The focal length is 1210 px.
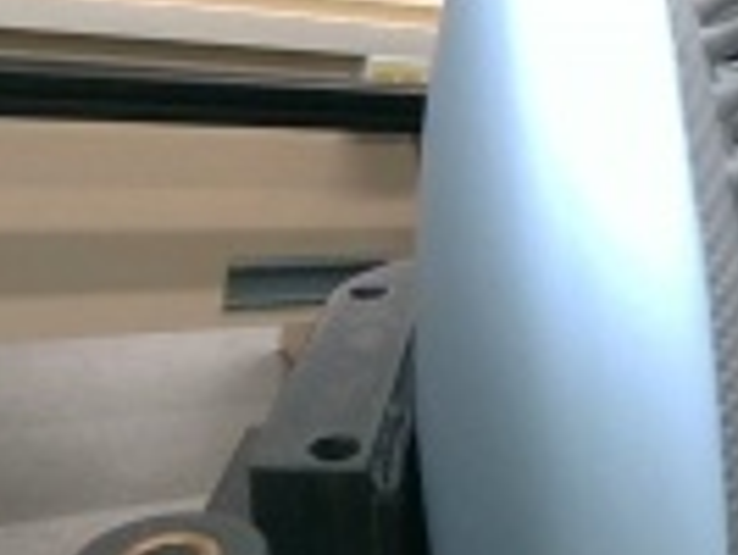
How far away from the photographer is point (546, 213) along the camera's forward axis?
0.241 ft

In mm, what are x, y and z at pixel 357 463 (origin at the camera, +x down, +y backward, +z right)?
(13, -82, 0)

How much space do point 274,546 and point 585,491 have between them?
24 mm

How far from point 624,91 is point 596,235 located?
0.44 inches

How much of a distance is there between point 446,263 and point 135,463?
1.757 m

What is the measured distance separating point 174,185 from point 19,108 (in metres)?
0.444

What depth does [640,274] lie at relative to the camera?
0.071 meters

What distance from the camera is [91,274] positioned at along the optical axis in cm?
140.3

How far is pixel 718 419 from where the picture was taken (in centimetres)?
7.1

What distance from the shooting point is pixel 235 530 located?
80 mm

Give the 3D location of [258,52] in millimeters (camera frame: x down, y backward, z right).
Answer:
(-240, -1321, -112)

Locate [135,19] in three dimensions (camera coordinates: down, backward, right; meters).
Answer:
(-0.256, -1.246, -0.225)

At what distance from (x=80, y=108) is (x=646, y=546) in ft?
3.099

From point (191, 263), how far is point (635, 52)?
138.4 cm

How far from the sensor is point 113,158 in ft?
4.419

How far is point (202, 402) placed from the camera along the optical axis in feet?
6.509

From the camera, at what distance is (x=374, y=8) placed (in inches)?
55.20

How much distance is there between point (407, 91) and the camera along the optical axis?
1.093m
